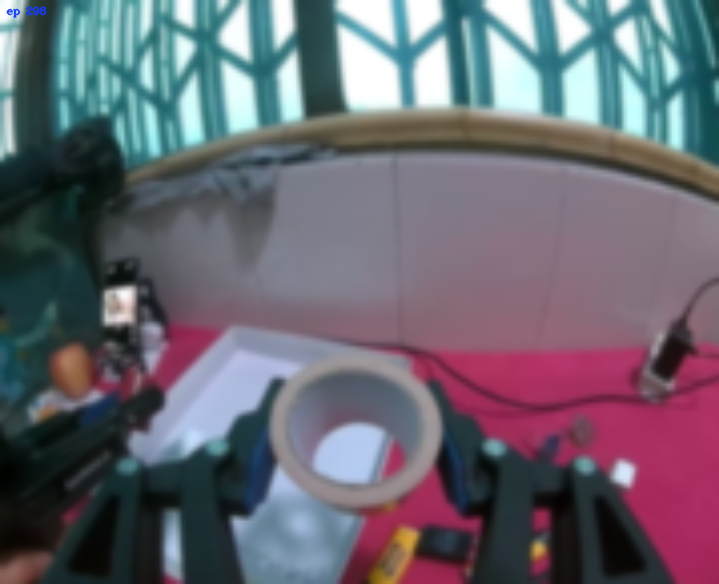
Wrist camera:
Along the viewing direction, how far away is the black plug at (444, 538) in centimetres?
18.3 centimeters
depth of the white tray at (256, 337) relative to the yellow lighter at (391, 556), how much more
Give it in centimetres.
23.3 centimeters
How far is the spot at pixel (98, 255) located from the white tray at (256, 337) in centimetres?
40.5 centimeters
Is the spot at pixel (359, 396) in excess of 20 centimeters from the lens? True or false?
False
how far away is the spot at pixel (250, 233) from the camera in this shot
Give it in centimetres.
39.7 centimeters
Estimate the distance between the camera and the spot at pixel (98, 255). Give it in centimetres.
47.4 centimeters
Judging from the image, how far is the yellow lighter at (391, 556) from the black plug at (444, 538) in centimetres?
4.3 centimeters
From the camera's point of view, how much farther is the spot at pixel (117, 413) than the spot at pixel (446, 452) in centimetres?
5.9 centimeters
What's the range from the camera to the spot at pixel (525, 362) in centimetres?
37.6 centimeters
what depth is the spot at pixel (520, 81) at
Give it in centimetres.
43.1 centimeters
